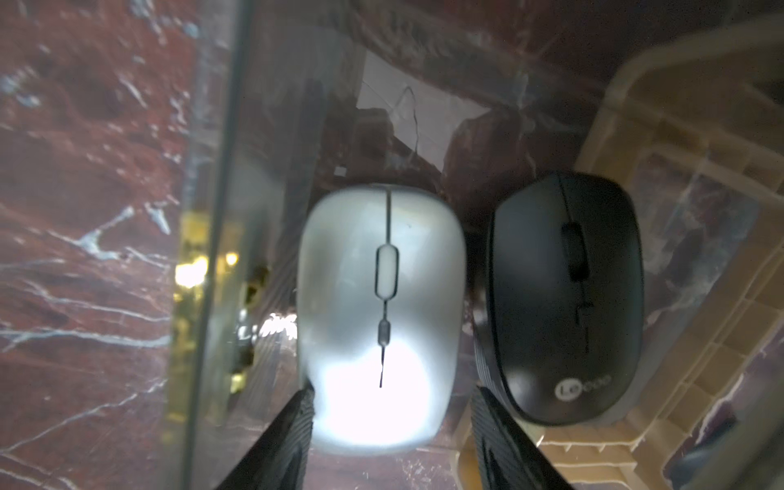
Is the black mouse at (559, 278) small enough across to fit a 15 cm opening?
Yep.
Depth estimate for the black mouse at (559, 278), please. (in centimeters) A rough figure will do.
Roughly 10 cm.
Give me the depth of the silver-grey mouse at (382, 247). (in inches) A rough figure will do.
Roughly 3 in.
